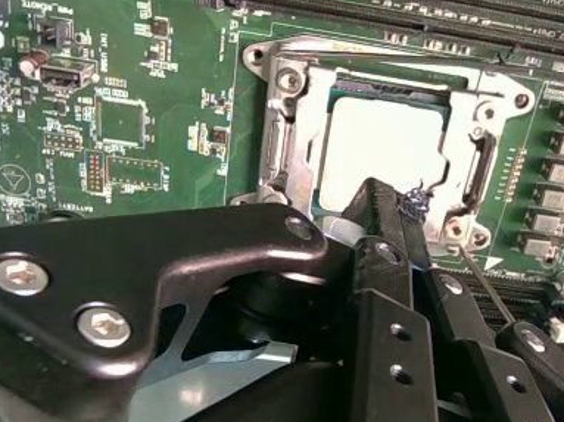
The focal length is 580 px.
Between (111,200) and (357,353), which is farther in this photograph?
(111,200)

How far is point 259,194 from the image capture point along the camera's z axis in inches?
8.55

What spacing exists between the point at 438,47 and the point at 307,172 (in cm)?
6.2

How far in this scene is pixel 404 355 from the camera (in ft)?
0.282

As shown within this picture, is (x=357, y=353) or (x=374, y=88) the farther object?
(x=374, y=88)

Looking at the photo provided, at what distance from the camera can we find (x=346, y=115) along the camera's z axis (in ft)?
0.658

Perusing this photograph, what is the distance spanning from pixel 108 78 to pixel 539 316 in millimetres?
191

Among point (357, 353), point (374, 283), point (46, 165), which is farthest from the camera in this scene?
point (46, 165)

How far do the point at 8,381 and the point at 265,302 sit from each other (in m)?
0.048

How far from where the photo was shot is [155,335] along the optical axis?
0.077 m

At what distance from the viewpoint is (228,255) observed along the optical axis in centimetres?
10.0

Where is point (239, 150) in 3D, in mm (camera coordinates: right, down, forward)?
(-15, -22, 217)

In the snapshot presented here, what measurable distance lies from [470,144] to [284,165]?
2.61 inches

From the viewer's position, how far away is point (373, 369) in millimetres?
80

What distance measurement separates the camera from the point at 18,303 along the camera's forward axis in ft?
0.237

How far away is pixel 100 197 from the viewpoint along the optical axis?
228 millimetres

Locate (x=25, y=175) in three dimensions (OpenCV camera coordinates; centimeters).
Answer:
(-9.4, -1.3, 22.6)

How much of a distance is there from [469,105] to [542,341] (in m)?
0.107

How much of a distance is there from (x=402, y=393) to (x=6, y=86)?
0.188 metres

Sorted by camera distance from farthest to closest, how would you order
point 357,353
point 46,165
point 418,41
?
point 46,165, point 418,41, point 357,353

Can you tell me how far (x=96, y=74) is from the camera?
8.23 inches

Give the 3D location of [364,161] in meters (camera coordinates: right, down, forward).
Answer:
(0.030, -0.018, 0.207)

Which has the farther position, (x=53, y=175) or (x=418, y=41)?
(x=53, y=175)
